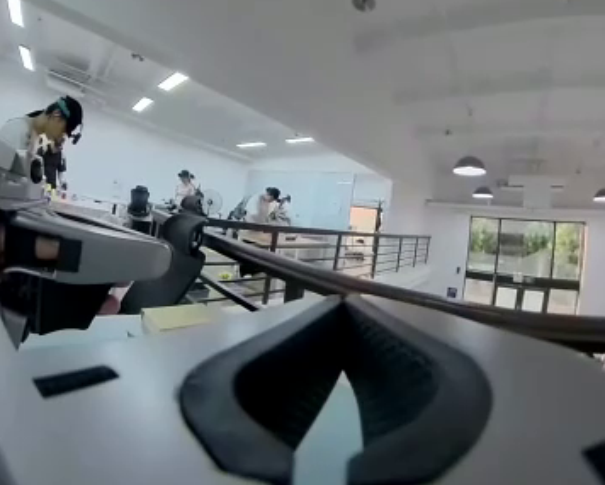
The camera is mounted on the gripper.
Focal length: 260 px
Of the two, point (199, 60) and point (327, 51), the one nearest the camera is point (199, 60).
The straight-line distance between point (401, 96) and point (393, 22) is 5.4 feet.
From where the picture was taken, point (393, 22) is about 7.3 feet away.
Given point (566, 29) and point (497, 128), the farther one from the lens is point (497, 128).
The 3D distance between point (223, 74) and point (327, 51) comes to 4.9 feet.
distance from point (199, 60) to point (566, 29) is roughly 13.1 feet
